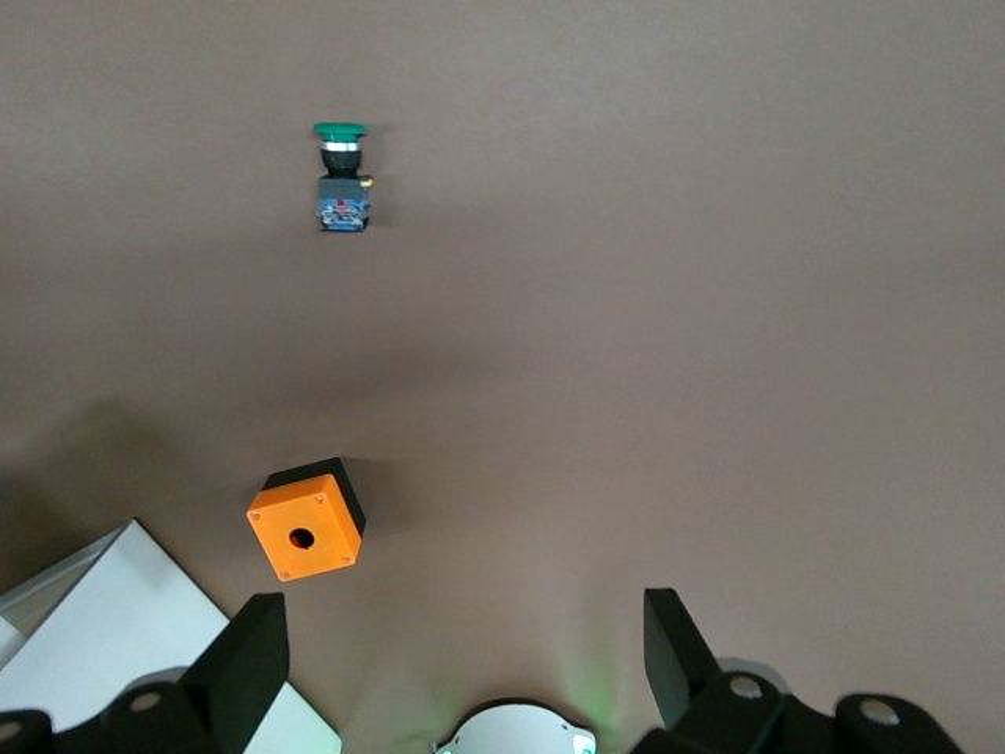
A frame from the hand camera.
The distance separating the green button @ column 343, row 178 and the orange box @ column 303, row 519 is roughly 0.286 meters.
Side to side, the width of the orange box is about 0.087 meters.
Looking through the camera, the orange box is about 0.524 meters away.
